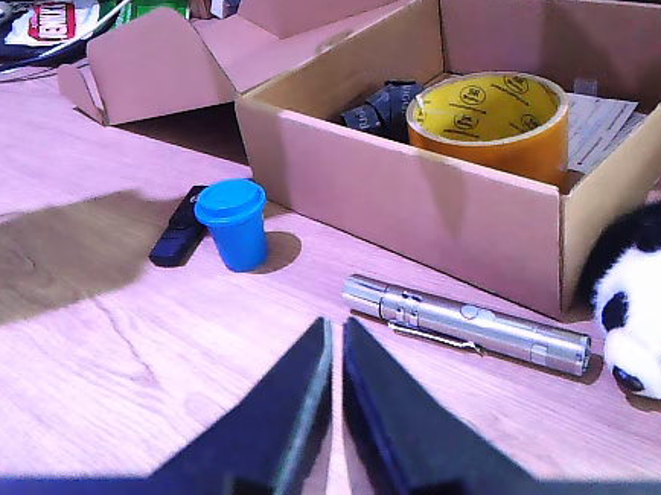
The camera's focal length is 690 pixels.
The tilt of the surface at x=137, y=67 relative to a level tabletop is 89°.
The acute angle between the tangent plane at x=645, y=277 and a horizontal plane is 49°.
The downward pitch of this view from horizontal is 37°.
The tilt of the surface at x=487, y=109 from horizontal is 87°.
